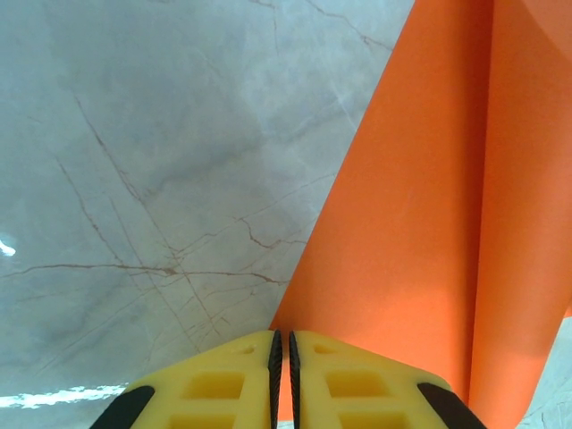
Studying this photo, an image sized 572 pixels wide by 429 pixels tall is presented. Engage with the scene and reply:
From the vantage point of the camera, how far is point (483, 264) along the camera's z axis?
104mm

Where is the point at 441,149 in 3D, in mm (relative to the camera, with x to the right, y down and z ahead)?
(39, -16, 85)

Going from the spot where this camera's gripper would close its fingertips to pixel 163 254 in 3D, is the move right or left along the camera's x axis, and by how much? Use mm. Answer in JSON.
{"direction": "left", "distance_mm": 26}

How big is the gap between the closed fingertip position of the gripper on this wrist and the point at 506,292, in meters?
0.072

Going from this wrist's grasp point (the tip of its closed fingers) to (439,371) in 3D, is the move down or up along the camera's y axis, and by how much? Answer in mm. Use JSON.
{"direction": "down", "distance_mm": 18}

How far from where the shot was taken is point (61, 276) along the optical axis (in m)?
0.069

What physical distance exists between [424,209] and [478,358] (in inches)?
2.72

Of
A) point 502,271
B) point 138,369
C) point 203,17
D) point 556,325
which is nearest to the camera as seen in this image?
point 203,17

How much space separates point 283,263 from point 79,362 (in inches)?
2.00

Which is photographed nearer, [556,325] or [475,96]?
[475,96]

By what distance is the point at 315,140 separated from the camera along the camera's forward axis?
0.248 ft

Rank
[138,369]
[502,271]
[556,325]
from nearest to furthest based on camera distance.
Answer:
[138,369] < [502,271] < [556,325]

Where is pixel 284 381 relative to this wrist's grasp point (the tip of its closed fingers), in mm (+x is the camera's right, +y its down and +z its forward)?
(0, 11, 5)

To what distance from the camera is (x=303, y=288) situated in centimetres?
8.8

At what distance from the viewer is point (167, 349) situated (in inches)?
3.28

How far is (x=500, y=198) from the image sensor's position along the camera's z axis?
95 mm

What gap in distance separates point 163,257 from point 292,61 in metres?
0.048

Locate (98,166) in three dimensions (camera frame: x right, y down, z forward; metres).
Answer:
(-0.034, -0.009, 0.064)

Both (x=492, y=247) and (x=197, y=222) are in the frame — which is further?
(x=492, y=247)

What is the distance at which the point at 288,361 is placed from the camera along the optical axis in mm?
96

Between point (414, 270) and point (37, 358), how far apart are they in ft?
0.305

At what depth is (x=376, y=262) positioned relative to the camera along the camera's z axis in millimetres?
92

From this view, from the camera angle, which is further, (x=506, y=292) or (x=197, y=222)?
(x=506, y=292)

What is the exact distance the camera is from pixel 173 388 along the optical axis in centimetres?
6.3

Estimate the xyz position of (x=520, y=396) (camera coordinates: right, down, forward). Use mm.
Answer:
(93, 70, 134)

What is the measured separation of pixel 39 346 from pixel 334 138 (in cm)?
7.7

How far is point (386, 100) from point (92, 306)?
77mm
